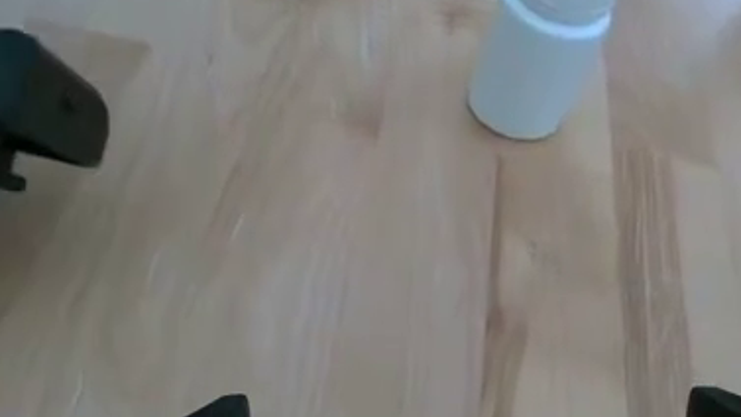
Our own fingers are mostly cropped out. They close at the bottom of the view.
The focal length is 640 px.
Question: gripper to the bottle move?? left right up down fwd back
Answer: 3.6 centimetres right, 6.3 centimetres up, 13.7 centimetres forward

